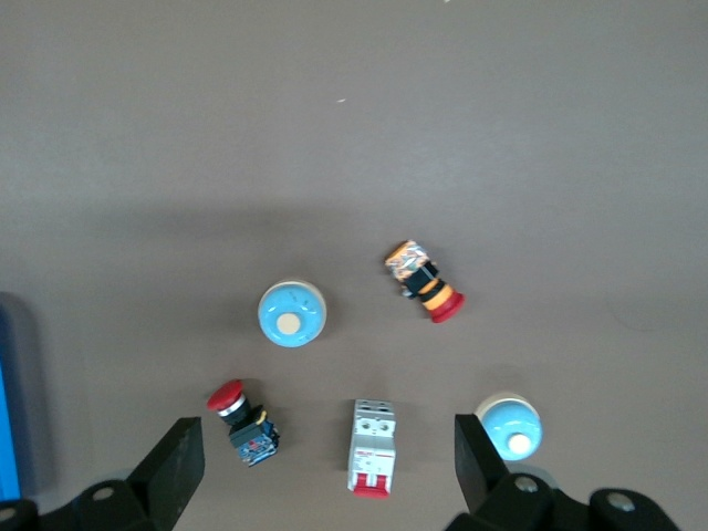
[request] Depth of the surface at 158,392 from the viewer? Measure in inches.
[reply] 17.0 inches
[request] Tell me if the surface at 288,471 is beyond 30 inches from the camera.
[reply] no
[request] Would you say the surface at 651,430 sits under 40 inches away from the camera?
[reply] yes
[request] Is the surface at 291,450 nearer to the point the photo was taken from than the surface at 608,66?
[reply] no
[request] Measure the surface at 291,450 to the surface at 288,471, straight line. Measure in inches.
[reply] 1.0 inches
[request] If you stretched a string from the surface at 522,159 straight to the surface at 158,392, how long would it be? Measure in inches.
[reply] 16.6 inches
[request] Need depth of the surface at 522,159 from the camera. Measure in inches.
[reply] 15.6 inches
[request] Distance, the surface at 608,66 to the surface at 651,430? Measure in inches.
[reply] 14.4 inches
